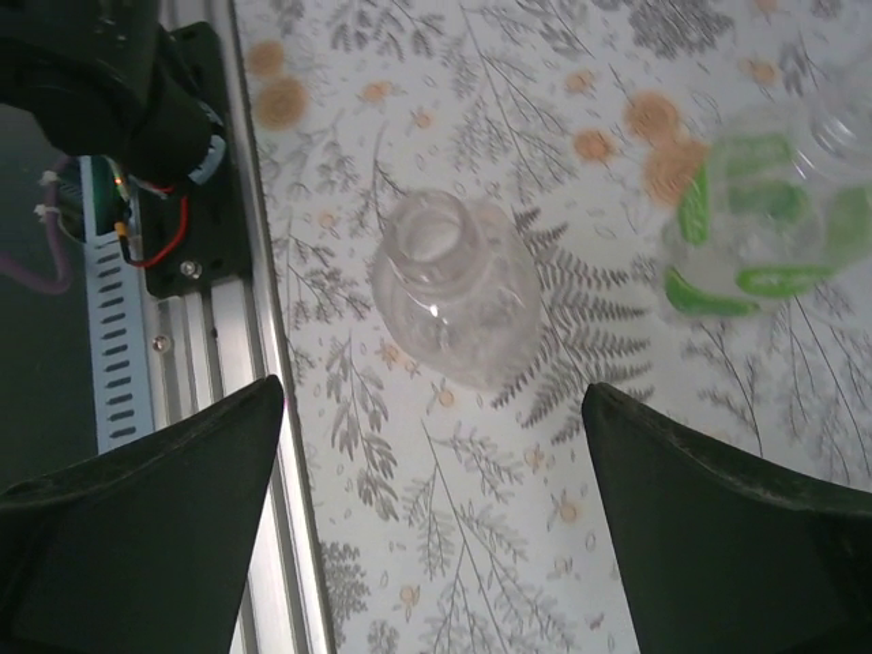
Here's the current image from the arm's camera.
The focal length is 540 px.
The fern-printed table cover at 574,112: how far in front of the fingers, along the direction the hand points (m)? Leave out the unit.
0.230
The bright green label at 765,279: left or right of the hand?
right
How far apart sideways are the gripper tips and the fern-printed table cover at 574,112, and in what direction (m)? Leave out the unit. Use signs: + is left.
-0.084
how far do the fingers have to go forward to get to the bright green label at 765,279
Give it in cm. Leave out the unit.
6.6
